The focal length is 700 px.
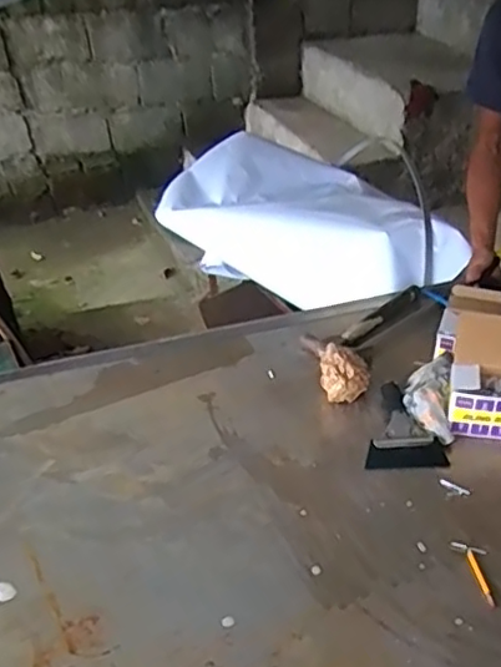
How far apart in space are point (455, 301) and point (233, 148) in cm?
107.2

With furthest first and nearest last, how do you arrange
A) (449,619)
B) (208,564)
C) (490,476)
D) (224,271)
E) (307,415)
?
1. (224,271)
2. (307,415)
3. (490,476)
4. (208,564)
5. (449,619)

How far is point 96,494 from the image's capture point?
3.285ft

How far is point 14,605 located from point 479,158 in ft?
3.966

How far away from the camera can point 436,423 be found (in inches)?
40.96

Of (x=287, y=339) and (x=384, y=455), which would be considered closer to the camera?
(x=384, y=455)

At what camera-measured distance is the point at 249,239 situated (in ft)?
6.093

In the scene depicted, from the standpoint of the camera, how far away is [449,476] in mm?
979

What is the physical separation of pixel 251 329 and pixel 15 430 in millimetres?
447

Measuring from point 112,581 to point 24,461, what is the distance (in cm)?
29.5

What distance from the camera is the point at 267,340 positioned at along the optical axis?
4.246ft

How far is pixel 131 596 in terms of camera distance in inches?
32.91

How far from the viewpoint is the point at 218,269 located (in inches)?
74.32

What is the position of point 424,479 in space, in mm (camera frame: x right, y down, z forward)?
(249, 209, 976)

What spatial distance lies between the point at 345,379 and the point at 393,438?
13.1cm

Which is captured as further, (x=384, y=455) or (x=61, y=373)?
(x=61, y=373)

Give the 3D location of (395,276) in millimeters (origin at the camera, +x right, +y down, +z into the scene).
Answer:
(324, -126, 1565)

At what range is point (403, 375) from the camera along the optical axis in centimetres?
119.6

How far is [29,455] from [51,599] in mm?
291

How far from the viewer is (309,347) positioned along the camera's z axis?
4.134ft

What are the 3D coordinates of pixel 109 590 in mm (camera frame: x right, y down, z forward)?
(-171, 311, 847)

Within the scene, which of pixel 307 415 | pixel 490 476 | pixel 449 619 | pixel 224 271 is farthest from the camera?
pixel 224 271

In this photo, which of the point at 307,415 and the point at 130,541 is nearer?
the point at 130,541
